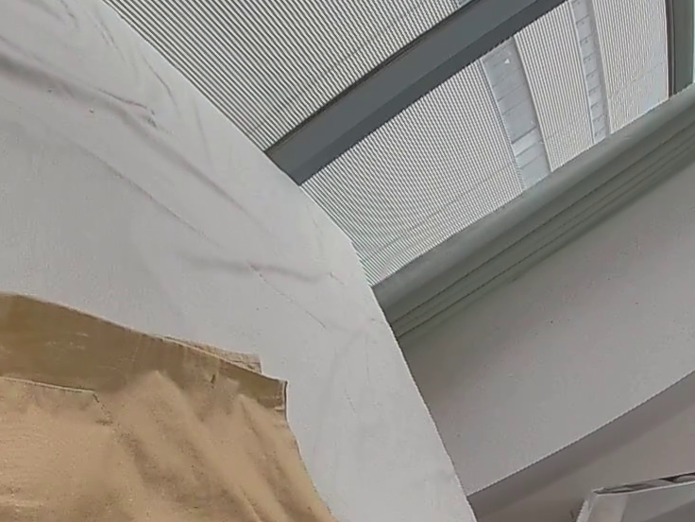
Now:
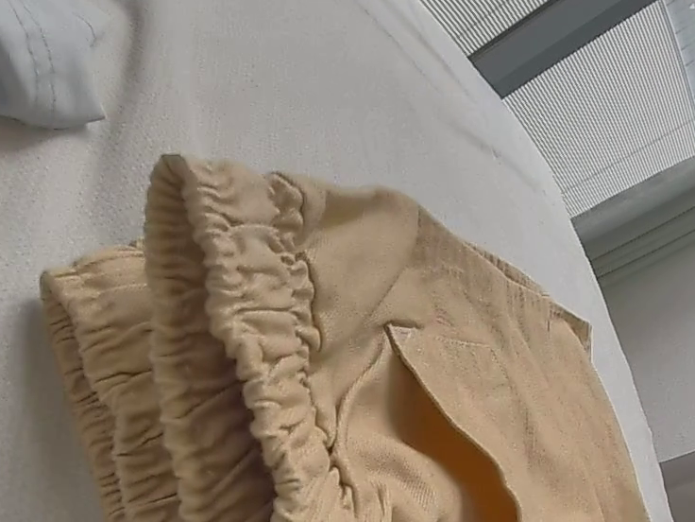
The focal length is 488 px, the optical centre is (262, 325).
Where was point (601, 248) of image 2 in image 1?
[426, 294]
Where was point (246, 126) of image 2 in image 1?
out of view
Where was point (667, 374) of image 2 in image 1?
[490, 401]
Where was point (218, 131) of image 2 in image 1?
out of view
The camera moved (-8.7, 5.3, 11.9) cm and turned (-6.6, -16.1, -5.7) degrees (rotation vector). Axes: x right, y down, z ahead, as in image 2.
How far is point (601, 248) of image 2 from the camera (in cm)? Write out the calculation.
Match in image 1: (426, 294)
Lens distortion: too large to triangulate
Depth ≈ 158.4 cm
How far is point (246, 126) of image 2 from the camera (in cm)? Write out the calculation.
Match in image 1: out of view, so can't triangulate
Depth ≈ 19.4 cm
